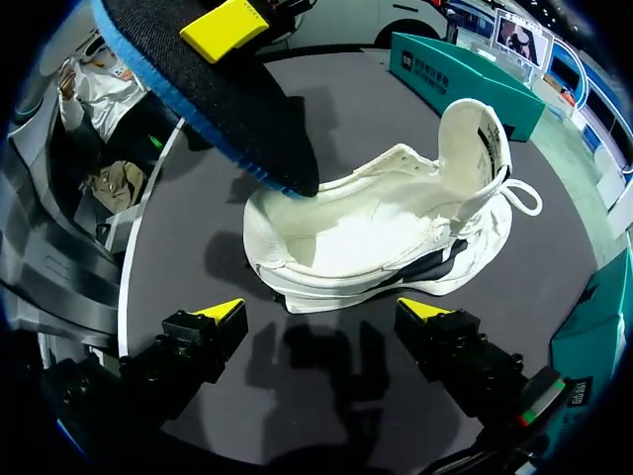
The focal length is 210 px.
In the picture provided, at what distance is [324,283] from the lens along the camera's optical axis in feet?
0.417

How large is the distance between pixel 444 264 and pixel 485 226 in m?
0.057

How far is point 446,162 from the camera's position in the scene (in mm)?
127

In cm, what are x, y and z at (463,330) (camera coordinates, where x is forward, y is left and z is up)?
(6.1, -5.5, -4.0)

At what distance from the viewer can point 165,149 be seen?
1.285ft

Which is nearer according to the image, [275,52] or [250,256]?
[250,256]

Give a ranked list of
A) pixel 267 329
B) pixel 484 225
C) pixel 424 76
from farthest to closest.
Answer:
1. pixel 424 76
2. pixel 267 329
3. pixel 484 225

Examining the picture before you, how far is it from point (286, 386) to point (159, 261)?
0.239 m

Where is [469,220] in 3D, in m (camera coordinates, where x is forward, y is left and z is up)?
(0.118, -0.101, 0.005)

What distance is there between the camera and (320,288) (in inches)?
5.21

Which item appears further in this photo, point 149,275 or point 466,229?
point 149,275

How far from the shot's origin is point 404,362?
0.529ft

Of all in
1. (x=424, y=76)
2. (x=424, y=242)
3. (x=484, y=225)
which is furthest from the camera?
(x=424, y=76)

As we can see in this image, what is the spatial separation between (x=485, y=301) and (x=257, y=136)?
0.875ft

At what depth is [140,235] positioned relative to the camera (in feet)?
0.871

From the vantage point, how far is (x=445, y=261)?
15.4cm

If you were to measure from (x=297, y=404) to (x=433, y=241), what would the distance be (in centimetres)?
18.9

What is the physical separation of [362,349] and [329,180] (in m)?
0.208

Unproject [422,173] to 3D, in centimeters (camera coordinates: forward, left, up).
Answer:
(14.7, -7.9, 4.2)

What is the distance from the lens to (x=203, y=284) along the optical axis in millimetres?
217

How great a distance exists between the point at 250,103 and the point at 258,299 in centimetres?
18.8

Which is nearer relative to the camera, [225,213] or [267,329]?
[267,329]

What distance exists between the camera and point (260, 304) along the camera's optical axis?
0.665 feet
